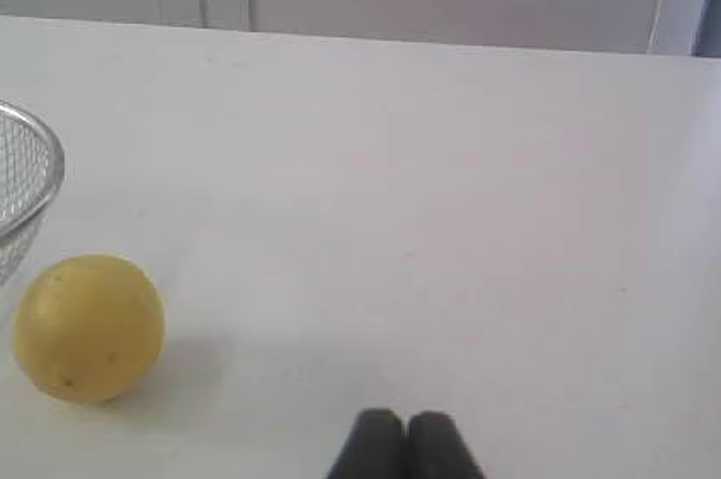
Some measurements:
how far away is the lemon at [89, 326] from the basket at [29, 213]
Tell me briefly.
About 9.1 cm, straight-line.
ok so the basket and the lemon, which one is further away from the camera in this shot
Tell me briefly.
My answer is the basket.
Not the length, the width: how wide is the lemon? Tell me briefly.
5.8 cm or so.
